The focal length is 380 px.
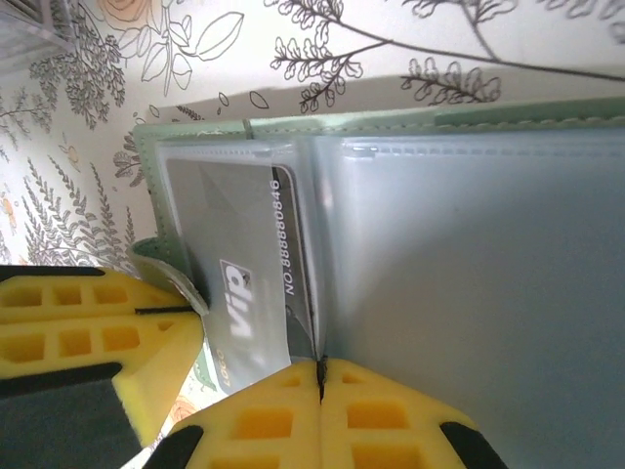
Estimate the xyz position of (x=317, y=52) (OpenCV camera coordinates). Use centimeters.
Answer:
(0.1, -4.0, 8.4)

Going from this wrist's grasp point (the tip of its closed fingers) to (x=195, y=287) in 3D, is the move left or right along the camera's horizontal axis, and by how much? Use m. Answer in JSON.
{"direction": "left", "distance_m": 0.041}

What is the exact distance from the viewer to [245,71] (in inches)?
3.86

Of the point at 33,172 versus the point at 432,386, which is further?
the point at 33,172

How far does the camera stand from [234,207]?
10.1 centimetres

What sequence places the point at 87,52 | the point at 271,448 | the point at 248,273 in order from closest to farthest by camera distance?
the point at 271,448, the point at 248,273, the point at 87,52

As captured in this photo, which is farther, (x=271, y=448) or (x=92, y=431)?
(x=92, y=431)

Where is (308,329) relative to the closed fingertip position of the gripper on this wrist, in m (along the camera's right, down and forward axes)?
(-0.003, -0.011, 0.005)

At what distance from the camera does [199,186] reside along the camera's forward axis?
4.27 inches

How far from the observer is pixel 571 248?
0.06m

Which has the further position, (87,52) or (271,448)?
(87,52)

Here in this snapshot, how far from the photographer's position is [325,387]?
0.08 m

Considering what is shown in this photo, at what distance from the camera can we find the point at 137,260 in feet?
0.44

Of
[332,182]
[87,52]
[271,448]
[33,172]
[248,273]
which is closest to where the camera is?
[271,448]

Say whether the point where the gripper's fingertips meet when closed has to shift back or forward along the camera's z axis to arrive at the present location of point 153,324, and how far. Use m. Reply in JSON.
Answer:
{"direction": "forward", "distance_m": 0.028}

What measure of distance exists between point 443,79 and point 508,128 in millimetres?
15

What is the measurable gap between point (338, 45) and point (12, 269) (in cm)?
12.2

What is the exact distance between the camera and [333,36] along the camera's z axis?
81 millimetres

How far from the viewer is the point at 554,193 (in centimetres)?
6.1

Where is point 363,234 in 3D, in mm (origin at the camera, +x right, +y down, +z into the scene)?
(11, 0, 84)

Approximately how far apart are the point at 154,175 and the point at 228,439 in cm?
9.1

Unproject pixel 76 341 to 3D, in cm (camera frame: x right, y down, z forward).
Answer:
(-6.8, 3.1, 10.8)

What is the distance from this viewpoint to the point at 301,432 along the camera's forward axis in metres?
0.06

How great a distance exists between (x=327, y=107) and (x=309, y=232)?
0.03 metres

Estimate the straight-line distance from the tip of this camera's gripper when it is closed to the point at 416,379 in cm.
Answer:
2.3
